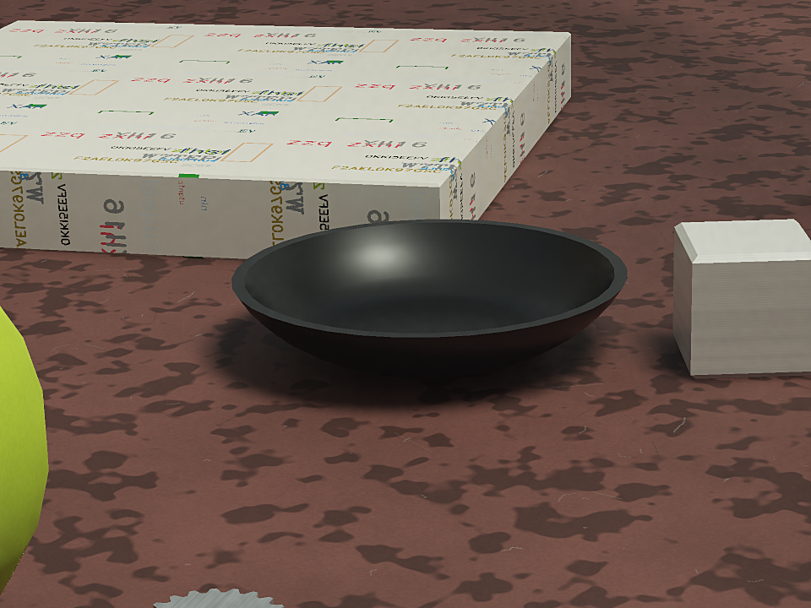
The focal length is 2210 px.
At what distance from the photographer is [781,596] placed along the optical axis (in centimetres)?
39.1

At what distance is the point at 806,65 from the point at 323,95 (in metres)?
0.22

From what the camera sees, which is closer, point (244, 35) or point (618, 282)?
point (618, 282)

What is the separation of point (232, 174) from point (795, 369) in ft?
0.56

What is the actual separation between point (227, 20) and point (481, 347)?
18.68 inches

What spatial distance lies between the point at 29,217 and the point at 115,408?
0.427 feet

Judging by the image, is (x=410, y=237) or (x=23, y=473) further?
(x=410, y=237)

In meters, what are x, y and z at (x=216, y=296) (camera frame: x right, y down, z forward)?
(-0.048, -0.002, 0.565)

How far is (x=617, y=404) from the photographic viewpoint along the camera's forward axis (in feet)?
1.59

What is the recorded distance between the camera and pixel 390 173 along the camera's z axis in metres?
0.58

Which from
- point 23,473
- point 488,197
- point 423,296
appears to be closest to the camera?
point 23,473

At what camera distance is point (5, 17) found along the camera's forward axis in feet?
3.10

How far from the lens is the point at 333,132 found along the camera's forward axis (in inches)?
24.85

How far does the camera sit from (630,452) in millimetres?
457

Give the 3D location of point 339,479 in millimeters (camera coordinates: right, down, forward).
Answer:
(-13, 36, 447)

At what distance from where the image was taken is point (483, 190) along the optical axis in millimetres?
629

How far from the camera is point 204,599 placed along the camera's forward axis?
37.4 cm

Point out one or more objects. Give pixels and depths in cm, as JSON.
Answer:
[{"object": "cube", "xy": [742, 298], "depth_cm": 49.0}, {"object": "bowl", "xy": [429, 294], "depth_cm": 54.8}]
